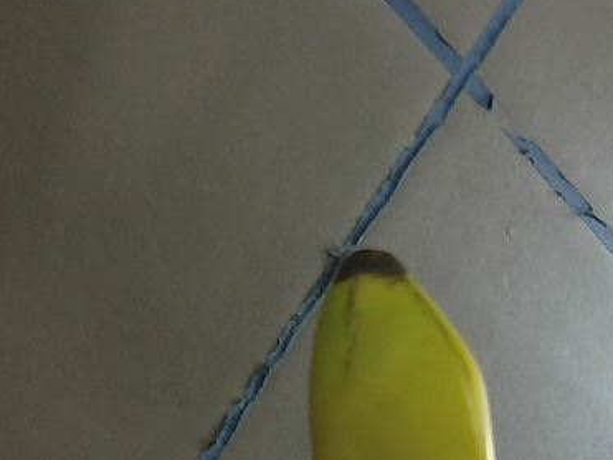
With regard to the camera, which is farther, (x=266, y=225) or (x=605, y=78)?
(x=605, y=78)

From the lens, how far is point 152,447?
0.324 metres

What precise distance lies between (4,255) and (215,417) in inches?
4.39

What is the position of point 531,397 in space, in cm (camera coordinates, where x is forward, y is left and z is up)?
(42.1, -12.5, -9.3)

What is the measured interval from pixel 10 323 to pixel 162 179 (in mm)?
77

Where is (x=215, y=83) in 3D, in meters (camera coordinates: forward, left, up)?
(0.311, 0.036, 0.059)

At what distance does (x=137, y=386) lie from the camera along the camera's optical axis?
31.7 centimetres

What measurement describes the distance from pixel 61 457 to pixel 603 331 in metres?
0.301

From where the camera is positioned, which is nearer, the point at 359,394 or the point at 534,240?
the point at 359,394

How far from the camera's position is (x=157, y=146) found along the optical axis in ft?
1.002

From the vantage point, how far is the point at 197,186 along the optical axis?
31.5 centimetres

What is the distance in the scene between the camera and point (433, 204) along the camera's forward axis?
1.213 ft

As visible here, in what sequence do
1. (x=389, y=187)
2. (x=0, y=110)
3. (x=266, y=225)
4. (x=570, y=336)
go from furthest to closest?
1. (x=570, y=336)
2. (x=389, y=187)
3. (x=266, y=225)
4. (x=0, y=110)

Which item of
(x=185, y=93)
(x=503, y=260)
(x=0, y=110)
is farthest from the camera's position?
(x=503, y=260)

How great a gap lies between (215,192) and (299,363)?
0.290 ft

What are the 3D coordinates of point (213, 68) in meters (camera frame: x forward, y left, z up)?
(0.311, 0.037, 0.065)

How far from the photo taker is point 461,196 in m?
0.377

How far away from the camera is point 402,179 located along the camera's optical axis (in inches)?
14.15

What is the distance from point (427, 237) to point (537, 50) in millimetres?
113

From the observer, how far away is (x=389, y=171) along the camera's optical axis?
35.5cm

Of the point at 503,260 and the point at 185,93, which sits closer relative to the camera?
the point at 185,93

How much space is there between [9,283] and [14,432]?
2.26 inches

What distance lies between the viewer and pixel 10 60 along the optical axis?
0.277 meters
